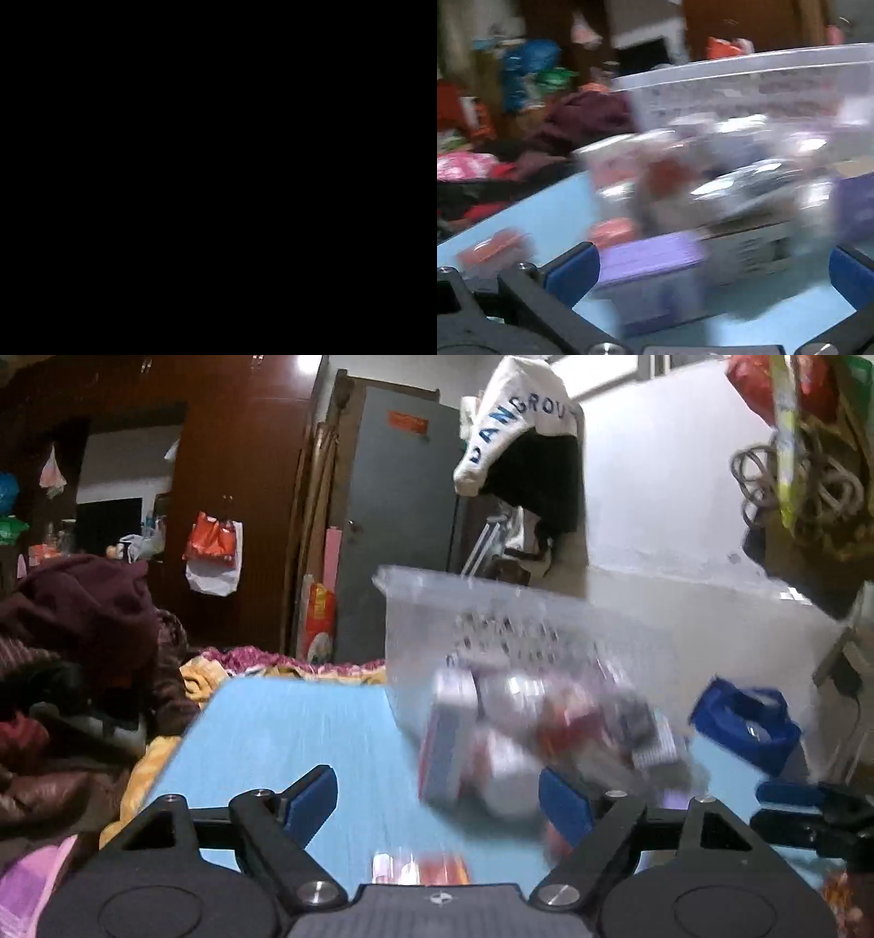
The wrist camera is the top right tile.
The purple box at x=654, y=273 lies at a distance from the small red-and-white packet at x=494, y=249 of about 155 mm.
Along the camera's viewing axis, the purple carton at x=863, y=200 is 208 mm out.
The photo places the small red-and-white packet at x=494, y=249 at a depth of 263 mm.
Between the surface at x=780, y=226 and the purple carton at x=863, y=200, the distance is 63 mm.
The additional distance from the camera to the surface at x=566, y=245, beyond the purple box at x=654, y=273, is 150 mm.
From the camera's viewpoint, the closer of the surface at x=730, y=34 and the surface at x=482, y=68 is the surface at x=730, y=34.
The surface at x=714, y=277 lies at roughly 211 mm from the camera.
